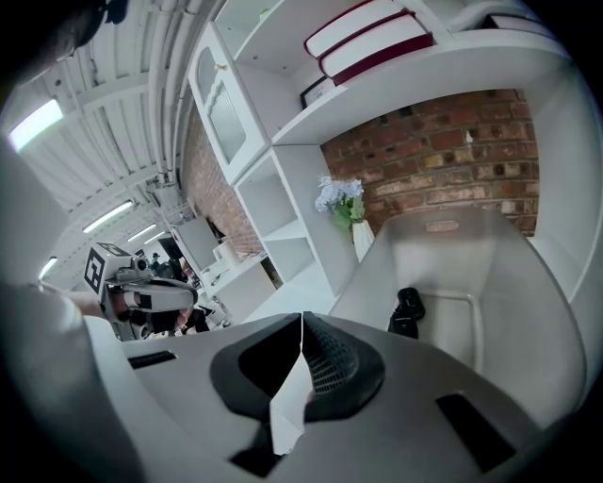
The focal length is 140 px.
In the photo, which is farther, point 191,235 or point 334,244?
point 191,235

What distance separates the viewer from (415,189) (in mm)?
397

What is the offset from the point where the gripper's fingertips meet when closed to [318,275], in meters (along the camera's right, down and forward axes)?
(0.084, 0.088, 0.513)

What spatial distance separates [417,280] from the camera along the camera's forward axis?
335 millimetres

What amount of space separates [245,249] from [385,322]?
1.702 m

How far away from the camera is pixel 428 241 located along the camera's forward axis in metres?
0.282

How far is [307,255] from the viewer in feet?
2.554

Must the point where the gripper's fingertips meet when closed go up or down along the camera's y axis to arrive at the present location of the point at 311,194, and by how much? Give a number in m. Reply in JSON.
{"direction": "up", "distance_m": 0.200}

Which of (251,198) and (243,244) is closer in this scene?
(251,198)

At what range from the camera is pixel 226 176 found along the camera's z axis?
0.496 metres

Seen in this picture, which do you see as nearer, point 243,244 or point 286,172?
point 286,172

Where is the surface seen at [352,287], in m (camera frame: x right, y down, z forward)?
(0.070, 0.059, 0.185)

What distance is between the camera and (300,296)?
0.561 meters

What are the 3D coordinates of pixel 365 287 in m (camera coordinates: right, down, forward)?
(0.101, 0.068, 0.210)

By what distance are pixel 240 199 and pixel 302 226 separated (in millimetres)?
324

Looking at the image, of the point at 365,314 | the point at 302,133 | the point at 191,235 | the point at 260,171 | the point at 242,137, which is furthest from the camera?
the point at 191,235

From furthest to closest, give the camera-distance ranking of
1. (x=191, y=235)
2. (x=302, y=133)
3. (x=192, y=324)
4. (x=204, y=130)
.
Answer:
(x=191, y=235) → (x=192, y=324) → (x=204, y=130) → (x=302, y=133)

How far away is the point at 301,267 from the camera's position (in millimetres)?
743

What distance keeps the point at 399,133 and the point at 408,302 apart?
51.2 cm

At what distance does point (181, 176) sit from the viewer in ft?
7.802

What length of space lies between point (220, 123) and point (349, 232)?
641 mm

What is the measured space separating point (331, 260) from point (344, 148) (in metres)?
0.430

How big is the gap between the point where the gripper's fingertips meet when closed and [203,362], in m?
0.075

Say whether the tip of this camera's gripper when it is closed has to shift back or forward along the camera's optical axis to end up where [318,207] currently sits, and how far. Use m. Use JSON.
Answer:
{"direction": "forward", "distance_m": 0.267}

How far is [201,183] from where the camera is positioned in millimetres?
1682

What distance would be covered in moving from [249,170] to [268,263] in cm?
111.2

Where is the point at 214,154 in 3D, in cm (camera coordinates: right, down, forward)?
(-82.8, -85.3, 109.7)
